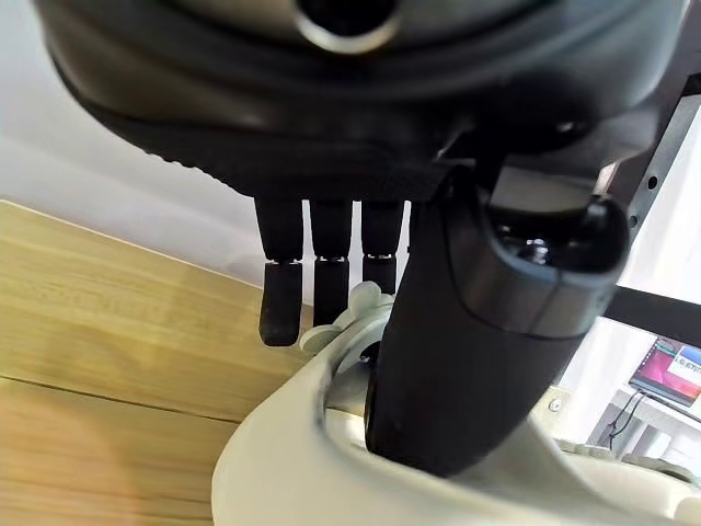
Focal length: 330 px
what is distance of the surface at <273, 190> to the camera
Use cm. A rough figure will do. 8 centimeters or so.
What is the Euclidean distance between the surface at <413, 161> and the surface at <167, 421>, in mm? It's about 184 millimeters.
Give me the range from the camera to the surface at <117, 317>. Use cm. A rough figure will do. About 16 centimeters from the camera.
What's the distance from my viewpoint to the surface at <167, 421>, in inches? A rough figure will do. Its depth is about 7 inches.
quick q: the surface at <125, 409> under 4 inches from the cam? No
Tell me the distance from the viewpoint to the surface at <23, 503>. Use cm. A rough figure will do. Roughly 12 centimeters from the viewpoint.
